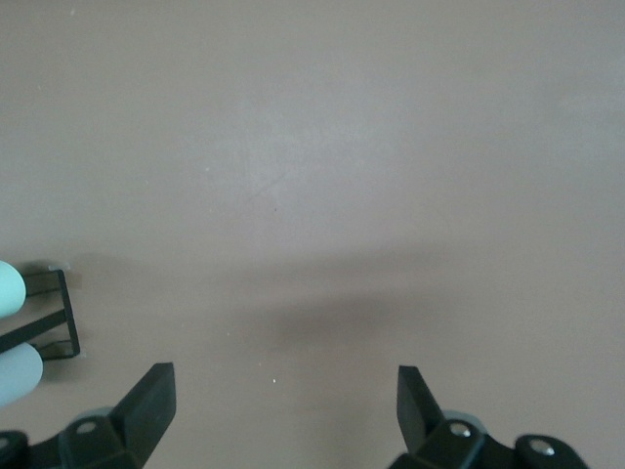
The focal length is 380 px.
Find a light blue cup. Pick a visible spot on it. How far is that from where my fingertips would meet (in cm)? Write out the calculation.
Where the fingertips would meet: at (290, 373), depth ≈ 16.4 cm
Light blue cup: at (12, 282), depth ≈ 45.9 cm
Ahead = object depth − fingertip depth = 45.9 − 16.4 = 29.5 cm
Right of the fingertips ≈ -36.0 cm
Down from the fingertips ≈ -0.2 cm
Distance = √(ahead² + right² + down²) = √(29.5² + (-36.0)² + (-0.2)²) = 46.5 cm
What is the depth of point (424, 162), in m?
0.536
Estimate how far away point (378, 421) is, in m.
0.578
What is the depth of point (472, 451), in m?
0.096
